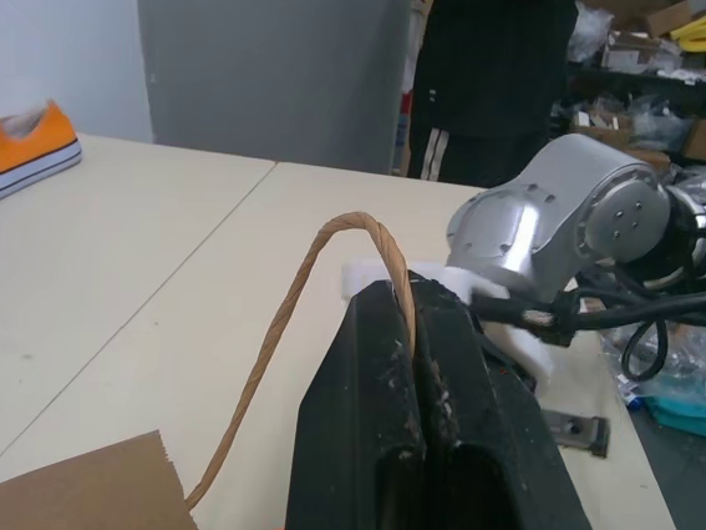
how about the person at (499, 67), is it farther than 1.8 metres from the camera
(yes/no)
No
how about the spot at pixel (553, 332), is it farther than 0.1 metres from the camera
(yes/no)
Yes
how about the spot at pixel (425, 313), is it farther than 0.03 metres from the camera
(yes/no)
Yes
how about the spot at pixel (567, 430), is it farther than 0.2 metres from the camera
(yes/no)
Yes
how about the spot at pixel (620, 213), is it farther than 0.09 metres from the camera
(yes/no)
Yes
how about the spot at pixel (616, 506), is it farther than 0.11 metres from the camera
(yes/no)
Yes
